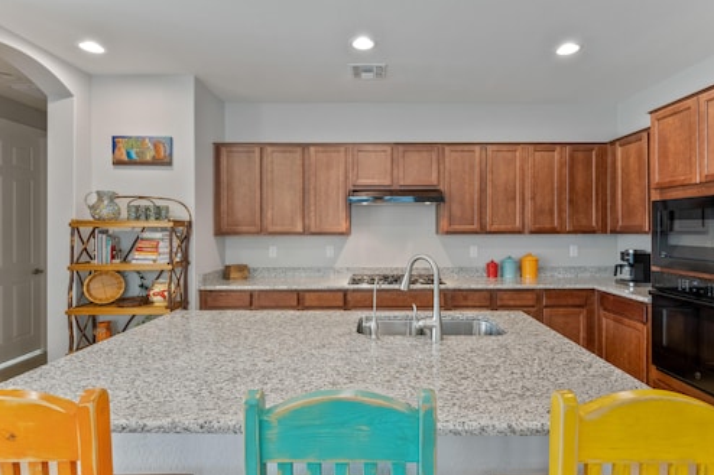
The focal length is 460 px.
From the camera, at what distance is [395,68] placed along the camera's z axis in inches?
133

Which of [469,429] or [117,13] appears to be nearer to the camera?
[469,429]

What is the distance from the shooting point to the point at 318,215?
4.19 m

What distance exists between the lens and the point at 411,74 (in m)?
3.51

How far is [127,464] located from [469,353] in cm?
115

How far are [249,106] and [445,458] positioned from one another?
12.5 feet

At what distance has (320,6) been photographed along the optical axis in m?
2.47

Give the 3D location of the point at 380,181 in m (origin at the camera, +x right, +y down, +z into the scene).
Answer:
(0.22, -0.51, 4.19)

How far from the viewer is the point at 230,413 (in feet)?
3.68

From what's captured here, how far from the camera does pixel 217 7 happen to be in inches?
99.3

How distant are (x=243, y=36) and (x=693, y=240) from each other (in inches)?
118

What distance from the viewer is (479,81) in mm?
3695

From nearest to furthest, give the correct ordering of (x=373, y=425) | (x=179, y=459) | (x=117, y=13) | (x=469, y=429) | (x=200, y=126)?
(x=373, y=425) → (x=469, y=429) → (x=179, y=459) → (x=117, y=13) → (x=200, y=126)

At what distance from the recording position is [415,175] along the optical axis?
4.18m

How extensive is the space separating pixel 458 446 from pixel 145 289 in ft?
10.1

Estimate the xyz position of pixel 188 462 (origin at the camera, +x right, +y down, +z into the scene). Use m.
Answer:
(-0.52, 0.69, 1.43)

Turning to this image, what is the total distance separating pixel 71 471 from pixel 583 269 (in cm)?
450

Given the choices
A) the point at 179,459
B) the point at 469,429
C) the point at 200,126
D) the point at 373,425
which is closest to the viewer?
the point at 373,425

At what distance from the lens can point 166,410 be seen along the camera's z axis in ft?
3.76

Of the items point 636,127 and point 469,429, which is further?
point 636,127

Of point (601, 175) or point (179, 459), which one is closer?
point (179, 459)

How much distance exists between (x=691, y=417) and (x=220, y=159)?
13.0 feet

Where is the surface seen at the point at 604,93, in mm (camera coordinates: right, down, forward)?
(2201, -1281, 4008)
